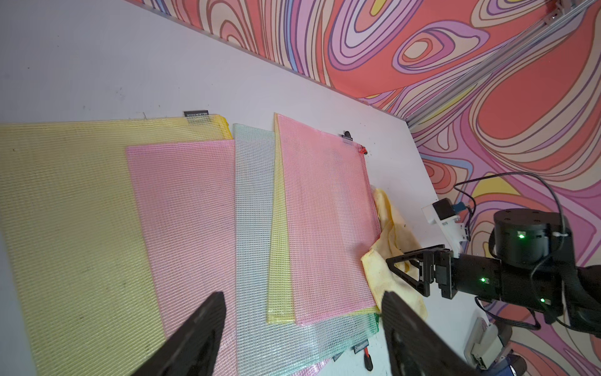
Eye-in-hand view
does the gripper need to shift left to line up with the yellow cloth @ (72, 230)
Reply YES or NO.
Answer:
YES
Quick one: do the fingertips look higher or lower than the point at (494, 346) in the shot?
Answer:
higher
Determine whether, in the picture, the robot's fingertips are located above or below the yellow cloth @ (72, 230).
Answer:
below
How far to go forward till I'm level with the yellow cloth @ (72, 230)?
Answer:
10.1 centimetres
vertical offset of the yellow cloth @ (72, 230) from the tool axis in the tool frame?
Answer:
4.1 centimetres down
